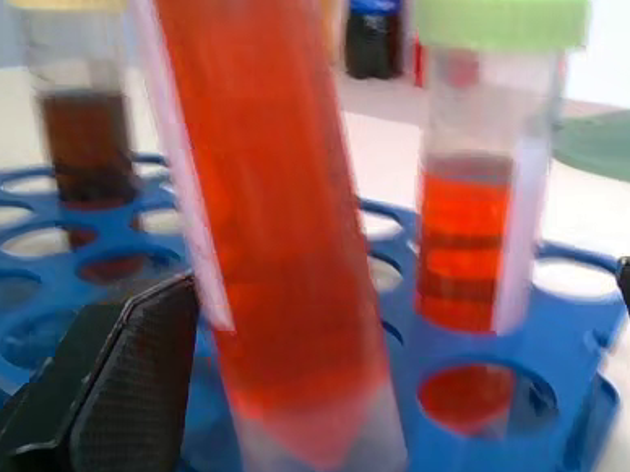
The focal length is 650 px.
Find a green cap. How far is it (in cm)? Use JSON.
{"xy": [466, 12], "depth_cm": 12.0}
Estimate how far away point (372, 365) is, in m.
0.100
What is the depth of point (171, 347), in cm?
9.4
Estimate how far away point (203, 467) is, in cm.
10.1
